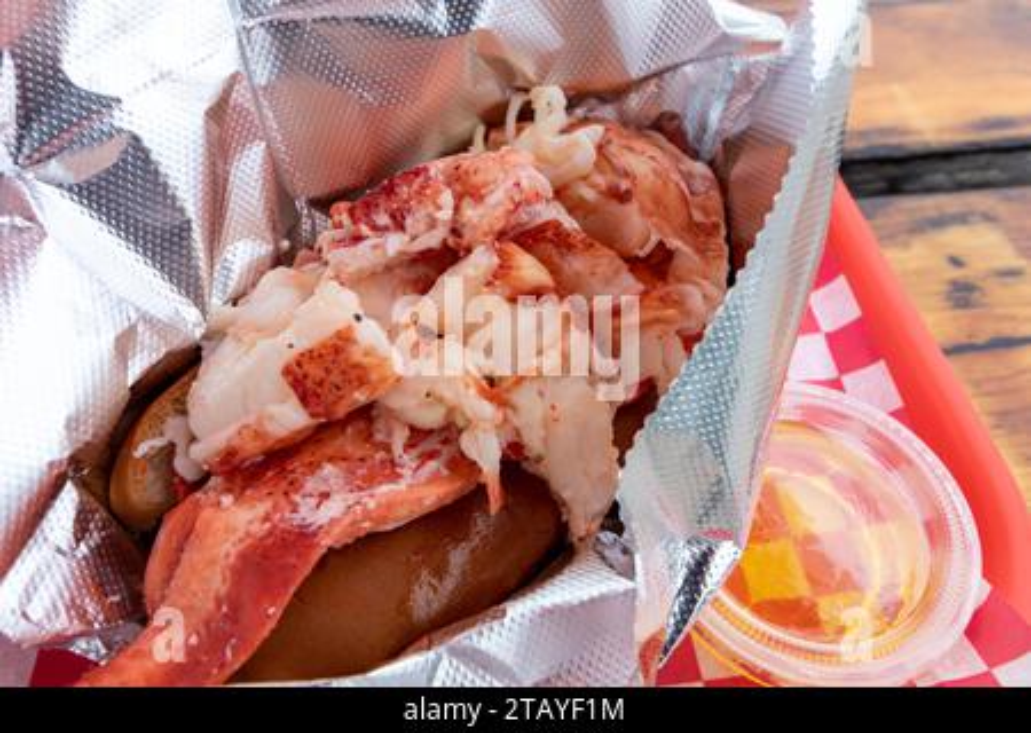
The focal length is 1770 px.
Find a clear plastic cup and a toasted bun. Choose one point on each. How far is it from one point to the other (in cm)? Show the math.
Clear plastic cup: pixel (846, 555), depth ≈ 47.4 cm
Toasted bun: pixel (411, 582), depth ≈ 40.3 cm
Difference in the image plane ≈ 11.2 cm
Depth difference = 47.4 − 40.3 = 7.1 cm
Straight-line distance = √(difference in the image plane² + depth difference²) = √(11.2² + 7.1²) = 13.3 cm
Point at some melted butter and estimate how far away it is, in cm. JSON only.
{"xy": [830, 544], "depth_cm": 47.6}
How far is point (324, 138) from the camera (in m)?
0.46
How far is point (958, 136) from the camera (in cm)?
56.6
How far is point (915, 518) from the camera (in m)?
0.48
